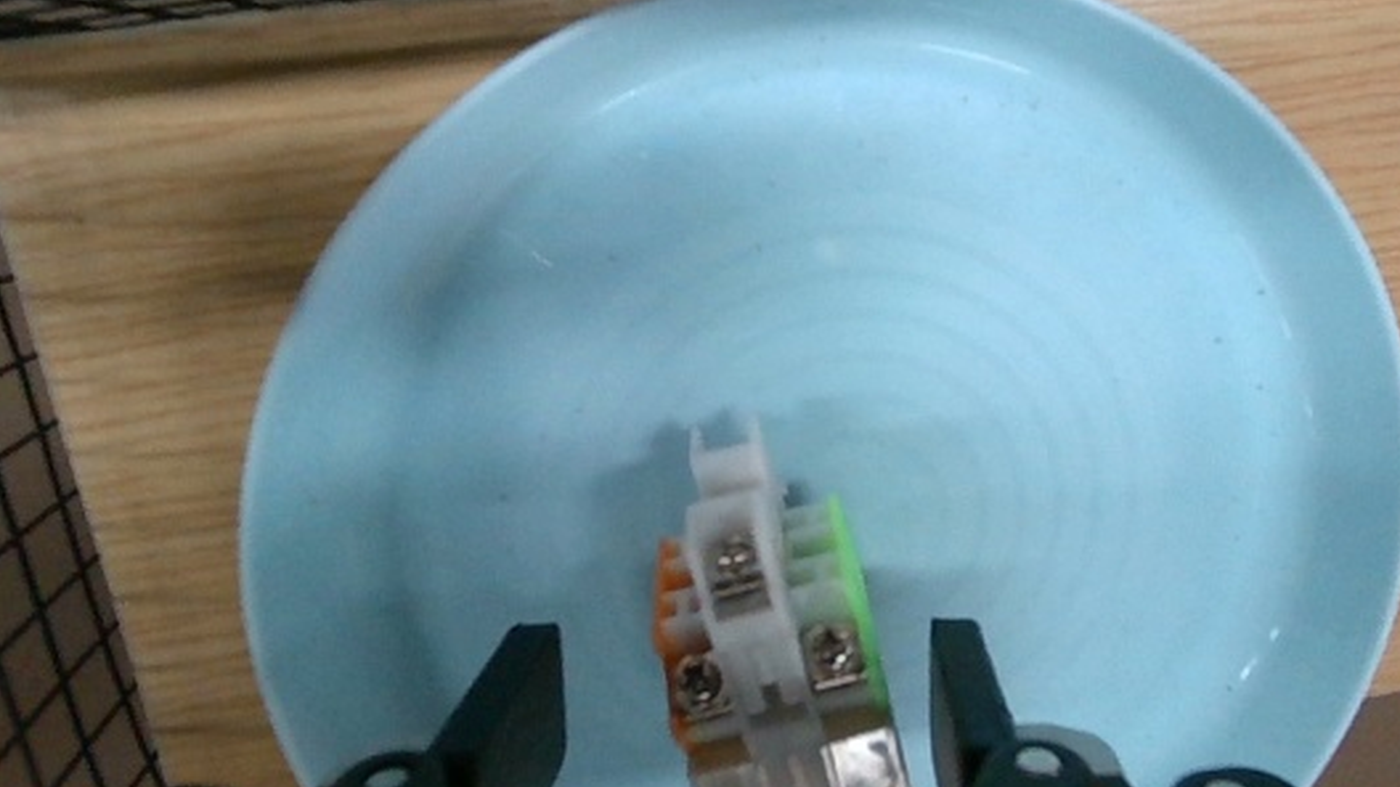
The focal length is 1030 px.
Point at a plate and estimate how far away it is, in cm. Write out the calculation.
Pixel: (1016, 274)
Edges: (243, 556), (1385, 294)
Size in the image = sqrt((1385 - 243)^2 + (556 - 294)^2) = 1172 px
Real size ≈ 17.9 cm
Depth = focal length * real size / size in the image = 1030 * 17.9 / 1172 = 15.7 cm
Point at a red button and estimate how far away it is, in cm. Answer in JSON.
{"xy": [764, 661], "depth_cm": 14.5}
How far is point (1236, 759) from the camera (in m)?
0.188
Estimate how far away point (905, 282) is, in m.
0.169
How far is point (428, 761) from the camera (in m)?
0.116
